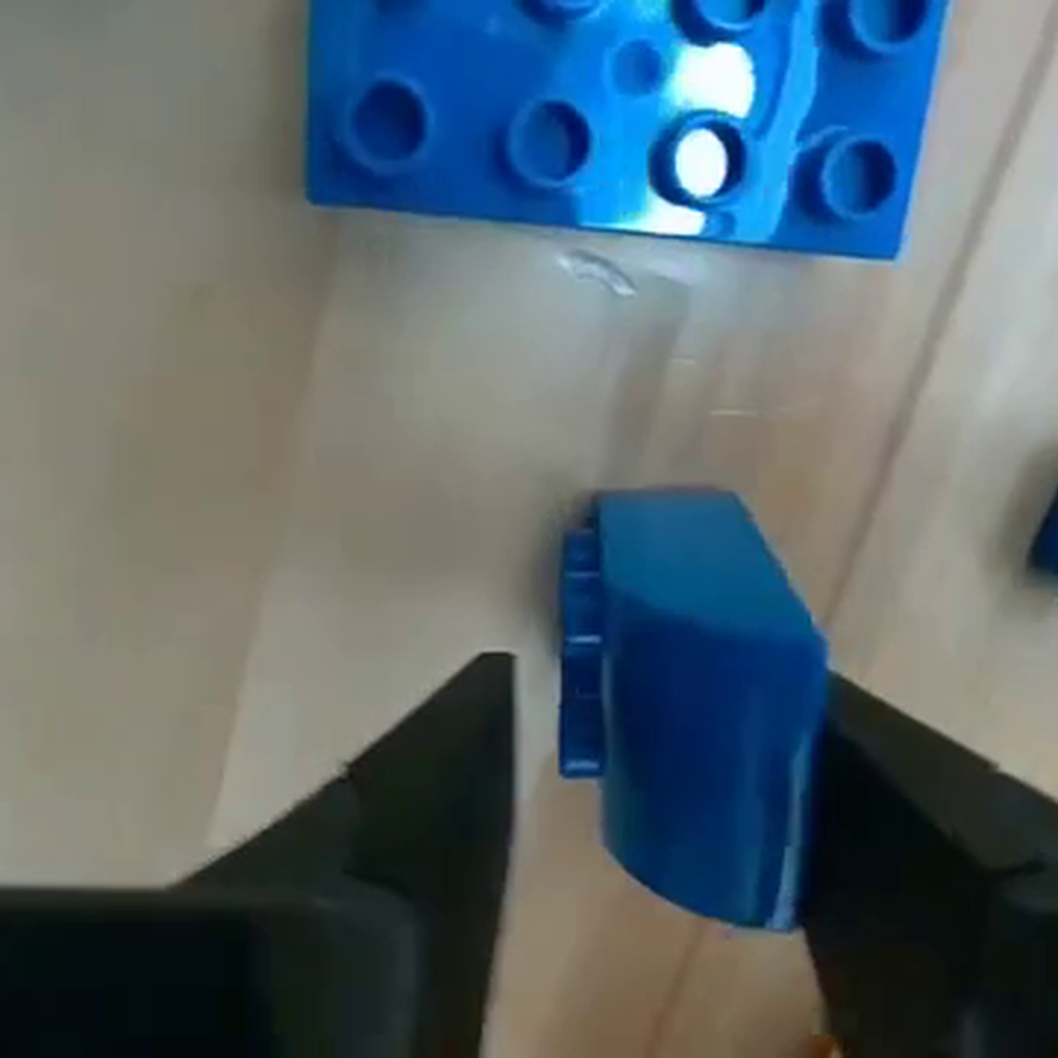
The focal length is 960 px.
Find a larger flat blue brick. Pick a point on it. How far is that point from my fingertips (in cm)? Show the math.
Where the fingertips would meet: at (635, 699), depth ≈ 10.9 cm
Larger flat blue brick: at (601, 110), depth ≈ 9.7 cm
Forward = object depth - fingertip depth = 9.7 - 10.9 = -1.2 cm
Right of the fingertips ≈ -0.5 cm
Down from the fingertips ≈ -6.2 cm
Straight-line distance = √(forward² + right² + down²) = √((-1.2)² + (-0.5)² + (-6.2)²) = 6.3 cm
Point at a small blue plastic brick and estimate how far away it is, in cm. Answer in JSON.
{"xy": [700, 700], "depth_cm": 8.3}
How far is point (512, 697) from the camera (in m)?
0.094
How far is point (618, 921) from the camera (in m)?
0.155
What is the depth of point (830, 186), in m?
0.100
